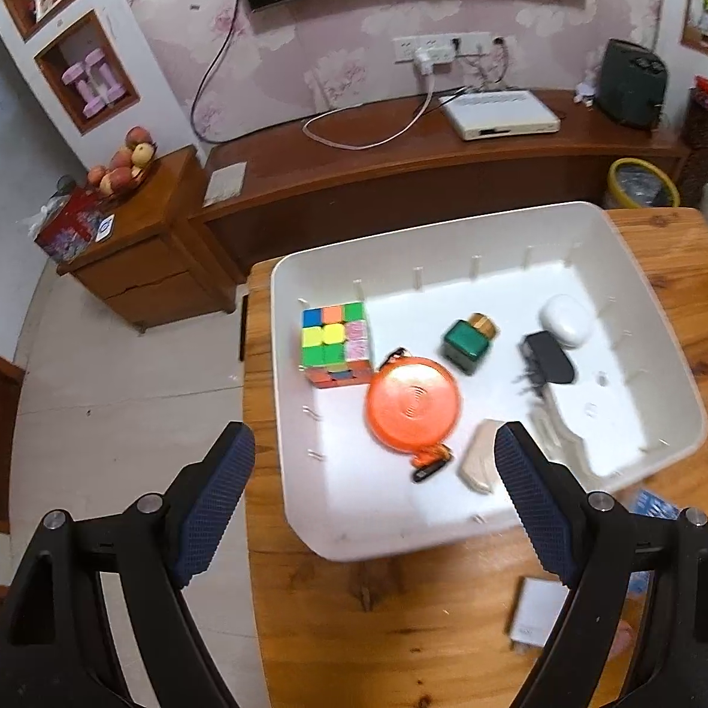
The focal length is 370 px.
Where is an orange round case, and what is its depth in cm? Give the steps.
Position in the image: (412, 402)
Opposite edges: (382, 445), (452, 376)
Span in the image = √((452 - 382)² + (445 - 376)²) = 98 px
Physical span ≈ 7.6 cm
Distance from the camera = focal length × physical span / span in the image = 370 × 7.6 / 98 = 28.7 cm
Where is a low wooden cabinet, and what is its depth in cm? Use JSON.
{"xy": [429, 169], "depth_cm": 94.0}
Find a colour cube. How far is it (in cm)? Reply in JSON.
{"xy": [336, 342], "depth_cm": 29.2}
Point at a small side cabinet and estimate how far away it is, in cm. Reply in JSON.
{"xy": [144, 251], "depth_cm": 89.3}
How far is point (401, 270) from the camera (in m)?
0.341
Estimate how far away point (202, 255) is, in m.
1.029
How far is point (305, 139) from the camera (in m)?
1.045
